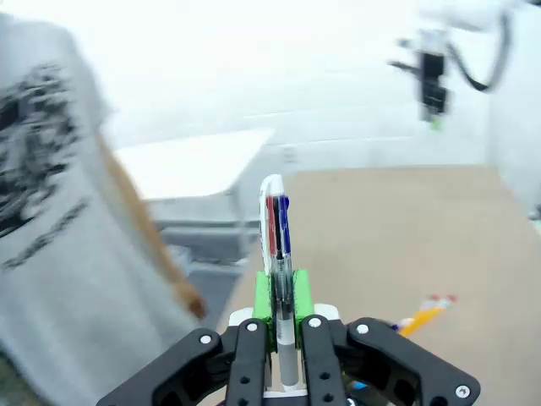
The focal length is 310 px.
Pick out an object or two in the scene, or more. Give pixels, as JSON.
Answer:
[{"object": "silver-white pen", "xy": [275, 240]}]

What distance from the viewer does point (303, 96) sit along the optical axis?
5.367 feet

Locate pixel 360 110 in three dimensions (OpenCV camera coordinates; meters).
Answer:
(0.502, -0.534, 1.593)

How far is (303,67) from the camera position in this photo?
1.55m

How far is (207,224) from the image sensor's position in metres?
2.32

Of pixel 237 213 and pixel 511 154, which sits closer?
pixel 237 213

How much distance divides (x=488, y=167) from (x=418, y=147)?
962 mm

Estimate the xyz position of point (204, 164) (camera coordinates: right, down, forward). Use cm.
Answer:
(-23.1, -14.9, 105.3)

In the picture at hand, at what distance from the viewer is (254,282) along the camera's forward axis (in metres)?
0.52

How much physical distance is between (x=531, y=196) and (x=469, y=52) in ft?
3.34

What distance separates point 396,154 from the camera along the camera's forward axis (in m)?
1.67

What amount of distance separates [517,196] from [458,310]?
5.703 feet

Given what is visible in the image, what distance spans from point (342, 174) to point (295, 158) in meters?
1.09

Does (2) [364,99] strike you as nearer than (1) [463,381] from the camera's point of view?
No

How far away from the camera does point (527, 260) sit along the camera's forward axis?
402 mm

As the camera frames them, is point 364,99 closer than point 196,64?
Yes

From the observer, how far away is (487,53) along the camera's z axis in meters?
1.17

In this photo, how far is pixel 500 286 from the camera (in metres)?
0.38
